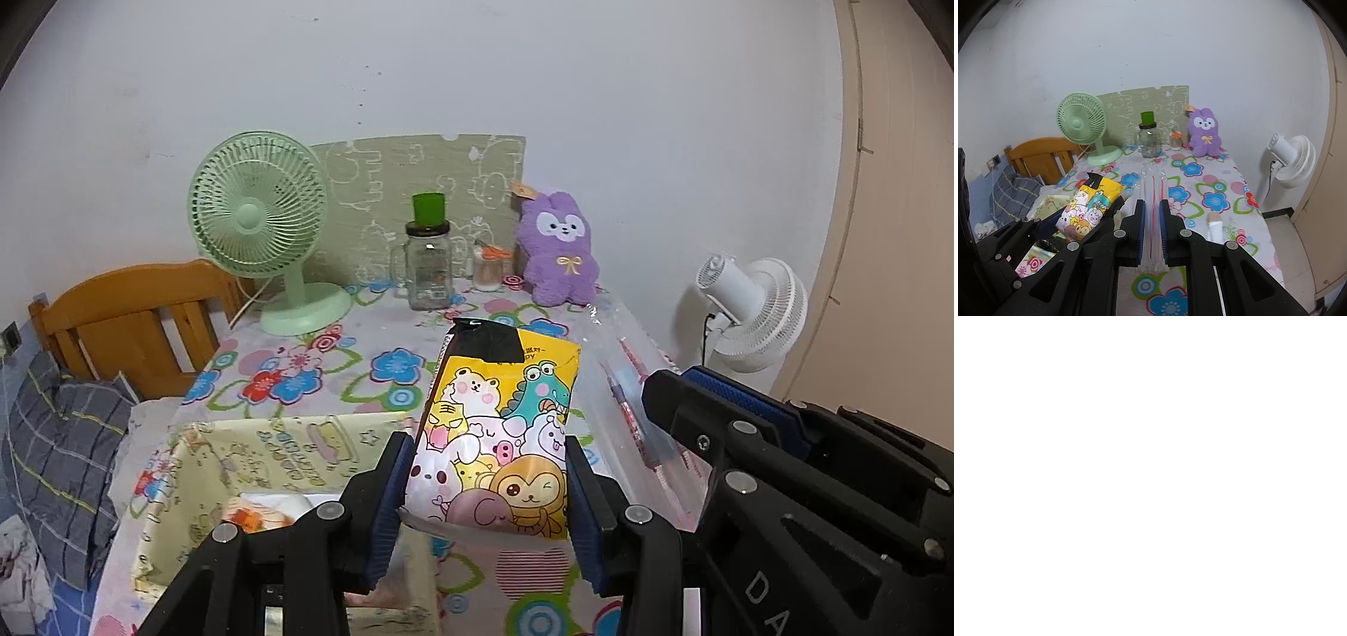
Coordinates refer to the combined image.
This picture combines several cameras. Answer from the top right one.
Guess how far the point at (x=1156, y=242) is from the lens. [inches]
4.9in
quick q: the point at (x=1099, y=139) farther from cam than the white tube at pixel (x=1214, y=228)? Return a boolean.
true
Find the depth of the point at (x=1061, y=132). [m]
0.533m
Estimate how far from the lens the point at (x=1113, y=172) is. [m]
0.570m
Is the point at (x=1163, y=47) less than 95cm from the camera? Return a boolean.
true
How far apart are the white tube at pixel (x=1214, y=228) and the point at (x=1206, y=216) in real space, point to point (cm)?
5.1cm
